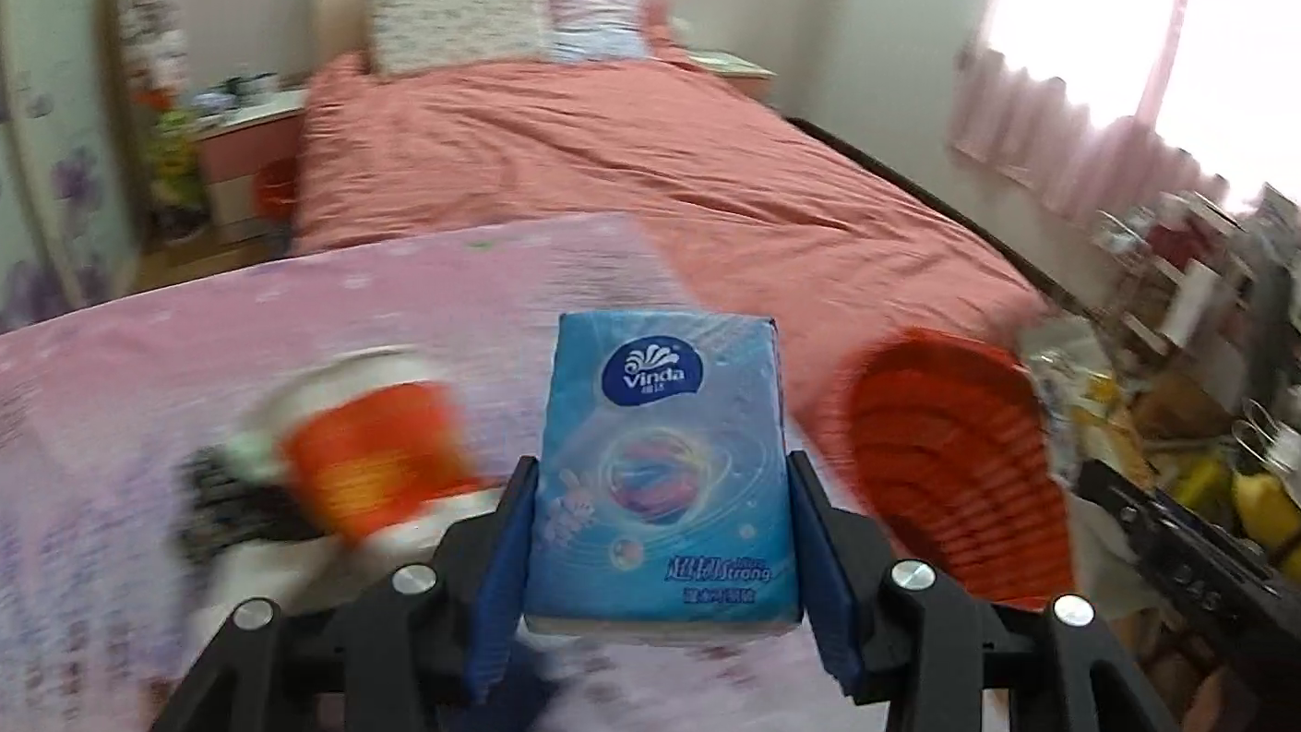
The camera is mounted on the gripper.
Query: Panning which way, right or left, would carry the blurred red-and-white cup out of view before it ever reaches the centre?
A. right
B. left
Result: A
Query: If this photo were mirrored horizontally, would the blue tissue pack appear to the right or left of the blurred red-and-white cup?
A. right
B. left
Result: B
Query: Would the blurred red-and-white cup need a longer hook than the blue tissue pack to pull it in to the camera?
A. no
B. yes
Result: B
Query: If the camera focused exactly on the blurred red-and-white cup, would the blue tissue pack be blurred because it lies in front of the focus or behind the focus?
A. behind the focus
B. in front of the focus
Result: B
